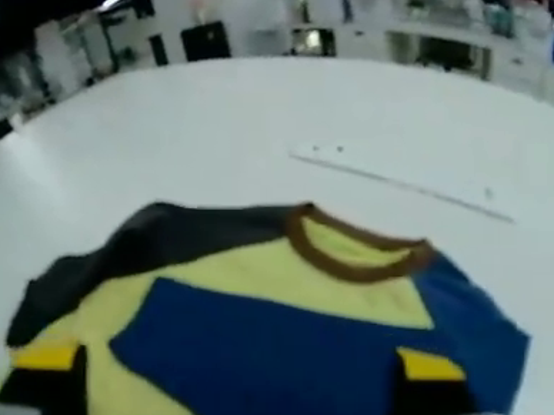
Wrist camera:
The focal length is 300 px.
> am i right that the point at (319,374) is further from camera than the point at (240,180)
No.
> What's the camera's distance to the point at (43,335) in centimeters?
19.6 cm.
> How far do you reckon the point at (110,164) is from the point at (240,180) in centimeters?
27.0 cm.
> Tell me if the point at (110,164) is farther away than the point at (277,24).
No.
